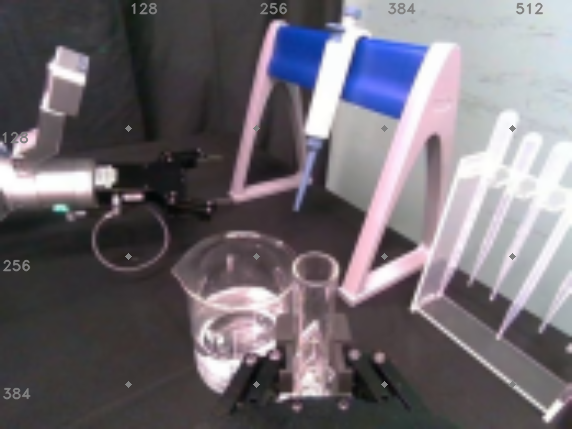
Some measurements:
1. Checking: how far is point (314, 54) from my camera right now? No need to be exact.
44 cm
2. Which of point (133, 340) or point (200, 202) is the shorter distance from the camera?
point (133, 340)
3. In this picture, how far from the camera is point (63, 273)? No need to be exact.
43 cm
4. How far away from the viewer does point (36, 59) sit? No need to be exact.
63 cm
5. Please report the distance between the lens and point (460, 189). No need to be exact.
32 cm
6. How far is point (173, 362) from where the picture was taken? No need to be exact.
33 cm
